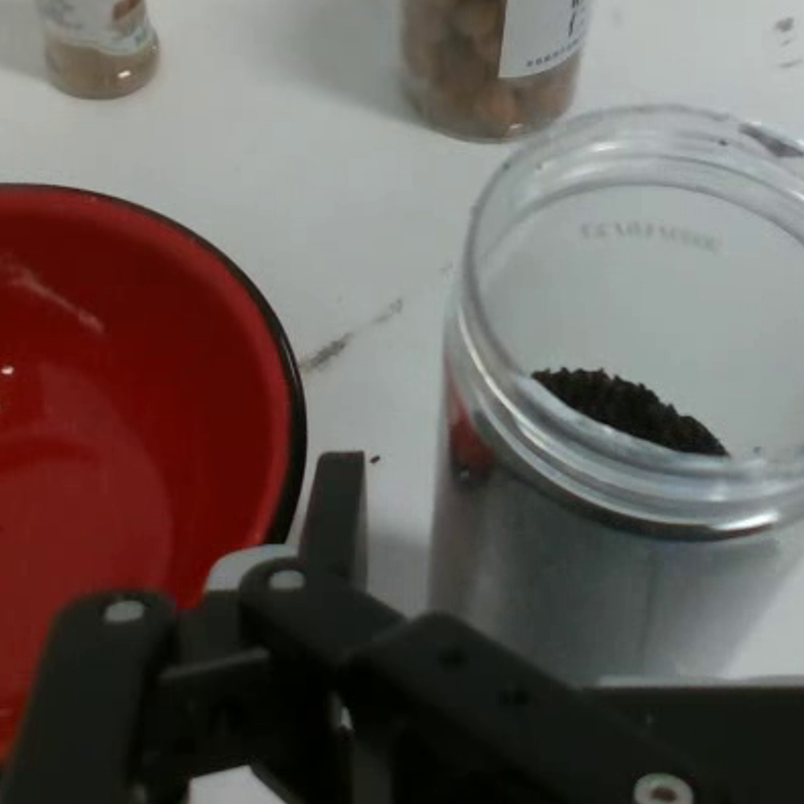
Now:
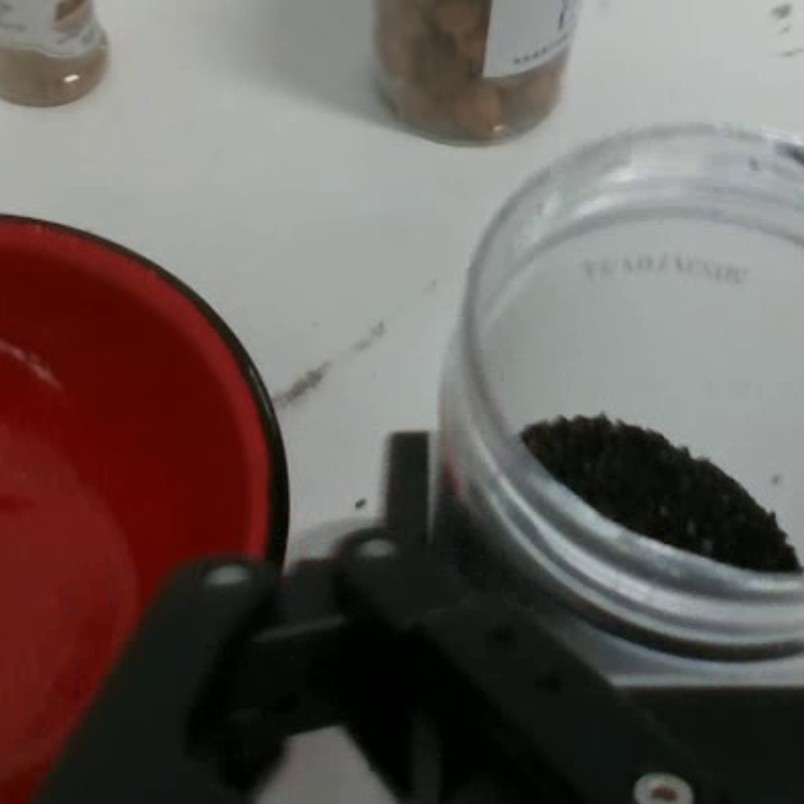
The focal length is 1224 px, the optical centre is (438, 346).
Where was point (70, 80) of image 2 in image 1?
[123, 75]
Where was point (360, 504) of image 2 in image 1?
[375, 460]
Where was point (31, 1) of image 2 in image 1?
[90, 2]
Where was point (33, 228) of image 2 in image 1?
[89, 198]
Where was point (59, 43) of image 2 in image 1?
[115, 41]
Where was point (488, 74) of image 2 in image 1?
[503, 74]
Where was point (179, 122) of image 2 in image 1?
[221, 115]
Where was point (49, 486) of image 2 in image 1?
[95, 431]
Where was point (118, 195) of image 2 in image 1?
[164, 179]
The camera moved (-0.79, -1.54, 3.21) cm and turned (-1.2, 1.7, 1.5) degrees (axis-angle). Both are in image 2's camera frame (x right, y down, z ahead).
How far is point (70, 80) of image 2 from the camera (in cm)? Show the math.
Match in image 1: (123, 75)
Lens distortion: small
With the camera's turn undone = (123, 75) rotated by (1.2, -1.7, -1.5) degrees = (75, 55)
Parallax in y = 55 - 80 = -25 px
Pixels from centre = 55 - 346 = -291 px
Depth = (focal length * move down - pixels from centre * move ahead) / parallax = (1224 * (-1.54) - (-291) * 3.21) / (-25) = (-1884.96 - (-934.11)) / (-25) = -950.85 / (-25) = 38.0 cm
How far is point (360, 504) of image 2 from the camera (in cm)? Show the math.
Match in image 1: (375, 460)
Lens distortion: small
With the camera's turn undone = (375, 460) rotated by (1.2, -1.7, -1.5) degrees = (341, 436)
Parallax in y = 436 - 504 = -68 px
Pixels from centre = 436 - 346 = 90 px
Depth = (focal length * move down - pixels from centre * move ahead) / parallax = (1224 * (-1.54) - 90 * 3.21) / (-68) = (-1884.96 - 288.9) / (-68) = -2173.86 / (-68) = 32.0 cm
